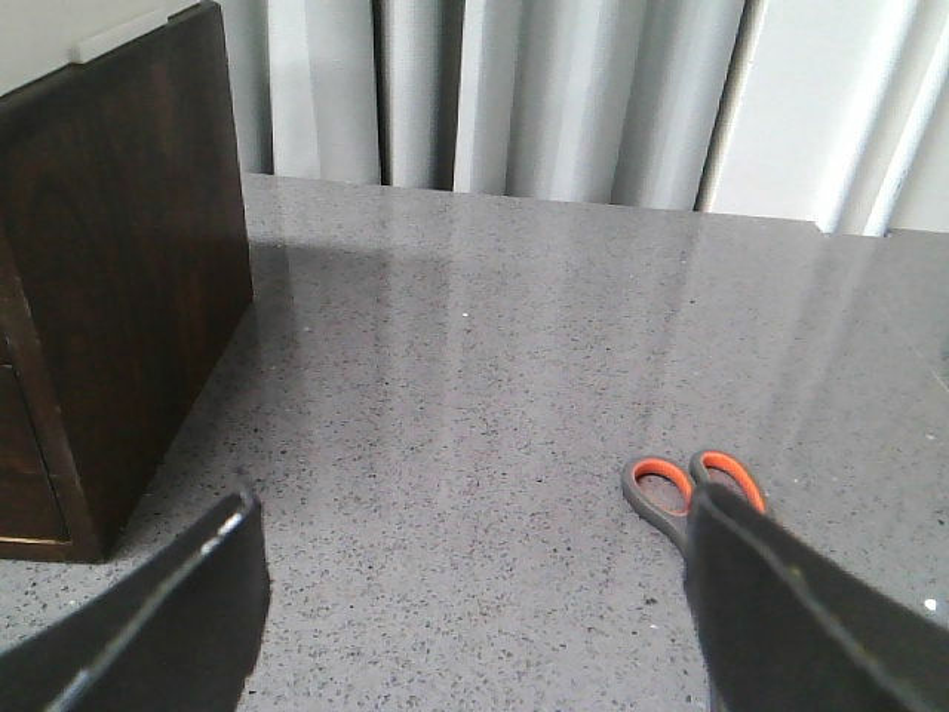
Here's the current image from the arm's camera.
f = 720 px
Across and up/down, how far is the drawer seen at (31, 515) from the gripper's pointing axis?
19.5 cm to the left, 11.4 cm down

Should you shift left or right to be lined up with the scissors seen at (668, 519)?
right

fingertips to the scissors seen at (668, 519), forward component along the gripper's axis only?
about 22.3 cm

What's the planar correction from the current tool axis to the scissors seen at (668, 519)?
10.1 cm to the right, 15.0 cm down

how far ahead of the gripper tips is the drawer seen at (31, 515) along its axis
about 17.9 cm

